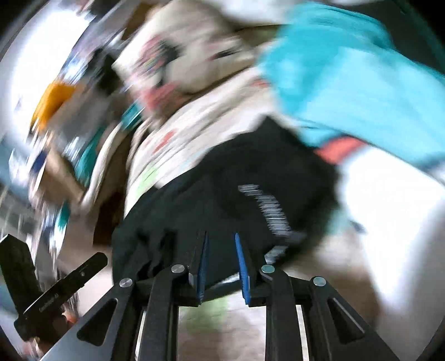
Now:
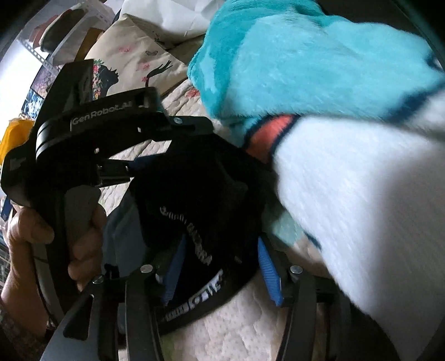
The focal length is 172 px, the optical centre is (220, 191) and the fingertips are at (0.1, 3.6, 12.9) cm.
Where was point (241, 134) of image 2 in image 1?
[313, 137]
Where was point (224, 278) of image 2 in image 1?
[286, 252]
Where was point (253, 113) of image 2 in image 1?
[332, 126]
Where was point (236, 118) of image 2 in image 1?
[313, 123]
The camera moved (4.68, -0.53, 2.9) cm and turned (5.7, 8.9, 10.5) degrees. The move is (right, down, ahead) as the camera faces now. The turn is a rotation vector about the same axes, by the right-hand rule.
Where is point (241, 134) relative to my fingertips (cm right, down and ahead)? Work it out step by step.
Same point in image 1: (313, 137)
Lens distortion: too large to triangulate
Estimated depth ≈ 14.7 cm
Right of the camera ≈ 1.9 cm
Down from the camera ≈ -5.1 cm
From the fingertips = (right, down, depth) − fingertips = (1.9, -5.1, 14.7) − (0.1, 3.6, 12.9) = (1.8, -8.7, 1.8) cm
Between the fingers? no
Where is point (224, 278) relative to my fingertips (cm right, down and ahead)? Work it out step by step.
Same point in image 1: (286, 252)
Lens distortion: too large to triangulate
Estimated depth ≈ 11.5 cm
Right of the camera ≈ 0.3 cm
Down from the camera ≈ 6.4 cm
From the fingertips = (right, down, depth) − fingertips = (0.3, 6.4, 11.5) − (0.1, 3.6, 12.9) = (0.2, 2.8, -1.4) cm
Between the fingers? no
